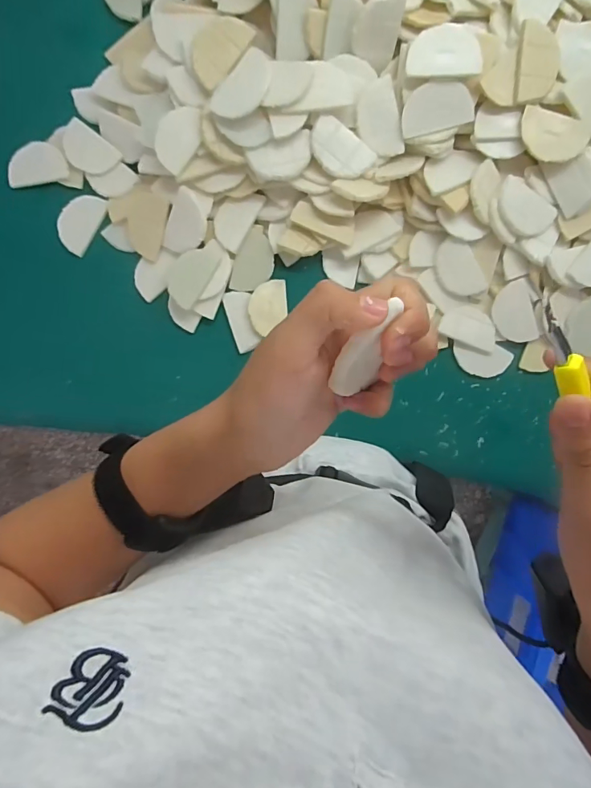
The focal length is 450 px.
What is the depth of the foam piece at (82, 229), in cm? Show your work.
Edge pixels: (98, 196), (68, 251)
Physical span ≈ 6.9 cm
Apparent span = √((98 − 68)² + (251 − 196)²) = 63 px
Distance = focal length × physical span ÷ apparent span = 450 × 6.9 ÷ 63 = 49.3 cm
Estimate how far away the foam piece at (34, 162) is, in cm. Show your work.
Edge pixels: (7, 167), (69, 168)
Physical span ≈ 6.9 cm
Apparent span = √((69 − 7)² + (168 − 167)²) = 62 px
Distance = focal length × physical span ÷ apparent span = 450 × 6.9 ÷ 62 = 50.1 cm
